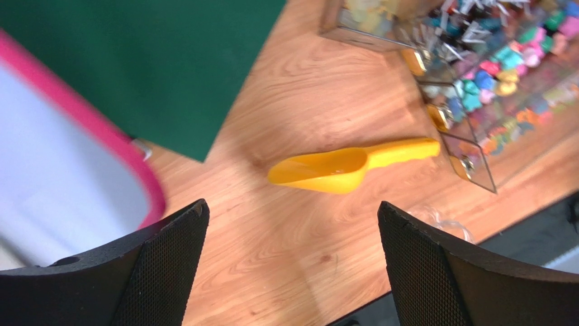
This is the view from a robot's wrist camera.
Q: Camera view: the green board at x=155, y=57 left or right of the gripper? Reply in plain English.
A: Looks like left.
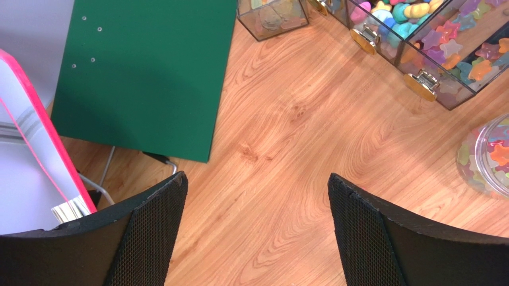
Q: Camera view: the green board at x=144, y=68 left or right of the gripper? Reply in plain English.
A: Looks like left.
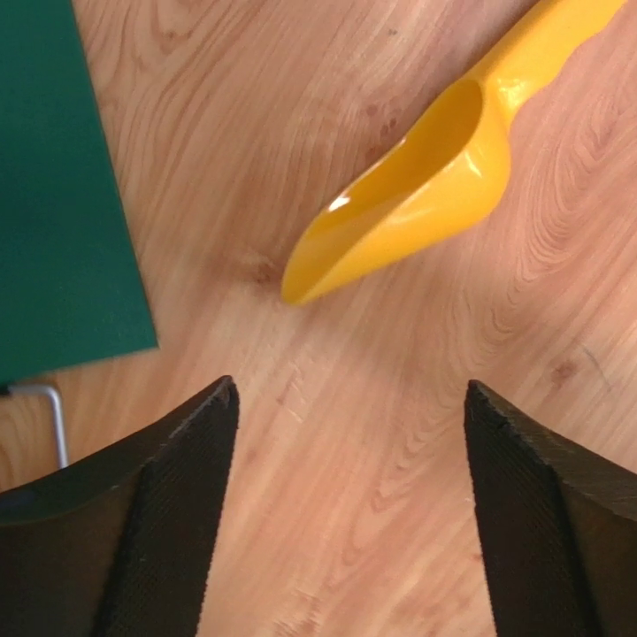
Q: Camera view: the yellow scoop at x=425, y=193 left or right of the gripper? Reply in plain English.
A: Looks like right.
